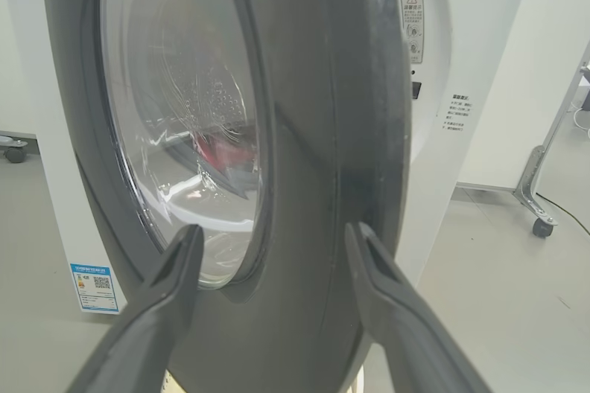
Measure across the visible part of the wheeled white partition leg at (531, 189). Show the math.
Physical span ~ 23.6 cm
Edge pixels: (527, 161), (539, 236)
Apparent span = sqrt((539 - 527)**2 + (236 - 161)**2) = 76 px
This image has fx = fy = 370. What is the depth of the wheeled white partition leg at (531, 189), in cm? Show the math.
Distance from the camera = focal length * physical span / apparent span = 370 * 23.6 / 76 = 114.9 cm
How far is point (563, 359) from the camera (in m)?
0.673
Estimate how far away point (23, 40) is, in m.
0.412
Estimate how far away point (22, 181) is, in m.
1.026
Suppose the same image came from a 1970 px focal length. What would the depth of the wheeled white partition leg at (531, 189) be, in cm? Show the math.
Distance from the camera = focal length * physical span / apparent span = 1970 * 23.6 / 76 = 611.7 cm
